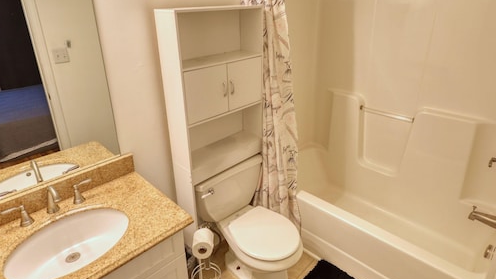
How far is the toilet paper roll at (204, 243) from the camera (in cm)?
144.1
